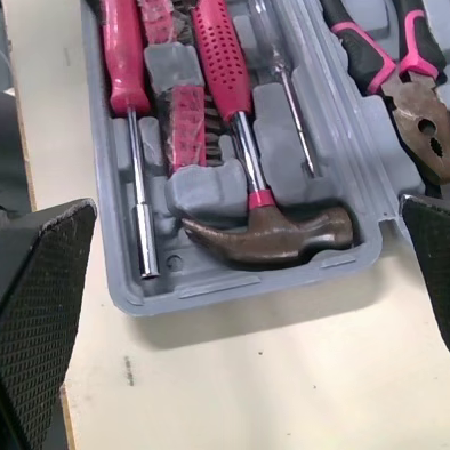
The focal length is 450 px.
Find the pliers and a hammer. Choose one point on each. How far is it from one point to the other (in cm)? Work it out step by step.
Pliers: at (406, 85), depth ≈ 22.9 cm
Hammer: at (273, 239), depth ≈ 19.9 cm
Gap in the image plane ≈ 10.5 cm
Depth gap = 22.9 - 19.9 = 3.0 cm
Total distance = √(gap in the image plane² + depth gap²) = √(10.5² + 3.0²) = 10.9 cm
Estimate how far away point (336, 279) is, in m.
0.20
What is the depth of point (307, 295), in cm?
19.9
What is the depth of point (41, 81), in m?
0.27
